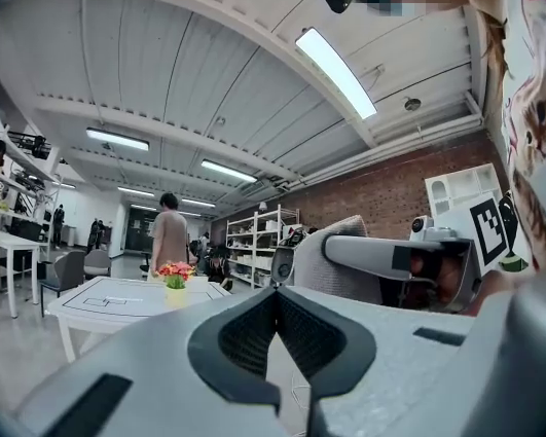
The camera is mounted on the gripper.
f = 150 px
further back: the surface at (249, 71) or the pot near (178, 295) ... the surface at (249, 71)
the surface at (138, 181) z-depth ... 4.27 m
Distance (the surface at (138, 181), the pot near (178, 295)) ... 5.79 m
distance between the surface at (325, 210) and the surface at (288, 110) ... 2.14 m
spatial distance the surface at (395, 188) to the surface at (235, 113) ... 2.86 m
